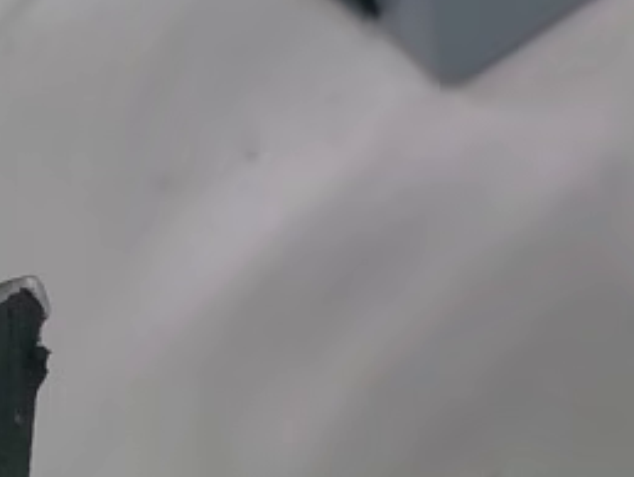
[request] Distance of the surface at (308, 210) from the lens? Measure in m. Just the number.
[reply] 0.21
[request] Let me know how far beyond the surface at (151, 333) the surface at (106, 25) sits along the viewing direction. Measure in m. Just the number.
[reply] 0.05
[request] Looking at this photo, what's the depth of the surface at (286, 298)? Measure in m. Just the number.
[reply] 0.20
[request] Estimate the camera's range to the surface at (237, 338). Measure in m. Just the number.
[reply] 0.20
